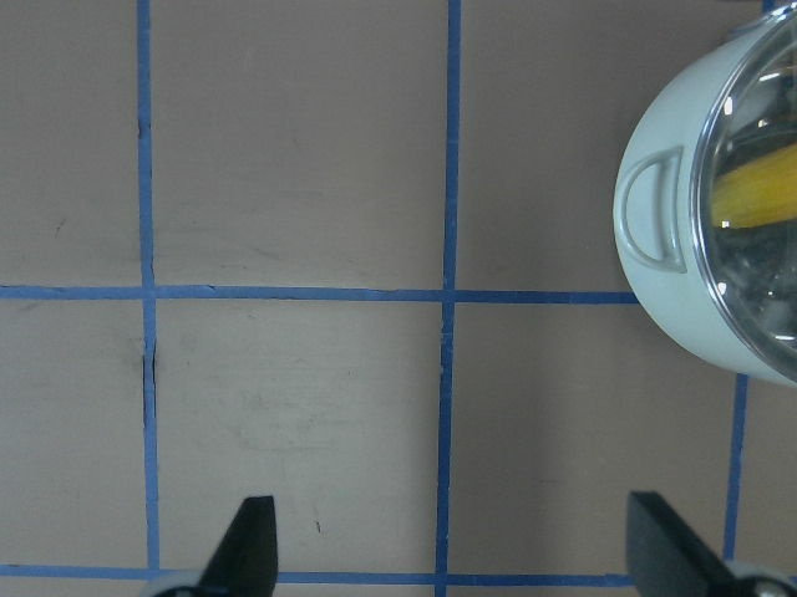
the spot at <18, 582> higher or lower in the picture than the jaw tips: lower
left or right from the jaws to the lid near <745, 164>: right
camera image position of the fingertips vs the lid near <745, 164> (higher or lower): lower
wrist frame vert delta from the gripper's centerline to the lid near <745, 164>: up: 12.4cm
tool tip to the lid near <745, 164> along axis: 23.3cm
